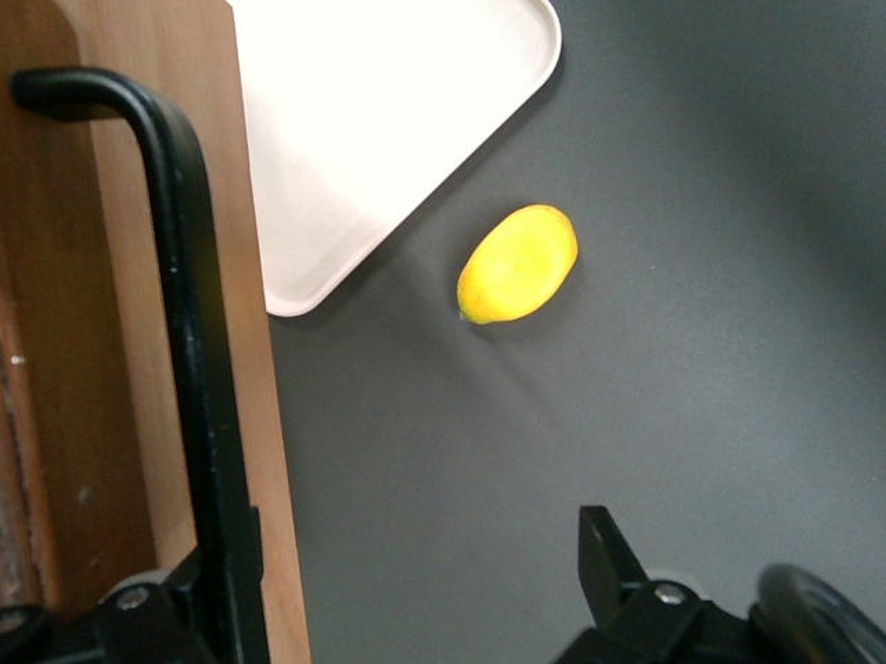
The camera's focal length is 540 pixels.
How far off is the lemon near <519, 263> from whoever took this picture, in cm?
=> 31.5 cm or so.
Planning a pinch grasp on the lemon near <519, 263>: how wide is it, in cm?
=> Maybe 5.4 cm.
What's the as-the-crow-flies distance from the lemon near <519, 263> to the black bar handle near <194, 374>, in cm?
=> It comes to 23.5 cm.
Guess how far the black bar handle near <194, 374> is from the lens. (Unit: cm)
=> Approximately 10.5 cm.
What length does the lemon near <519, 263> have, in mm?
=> Approximately 87 mm.
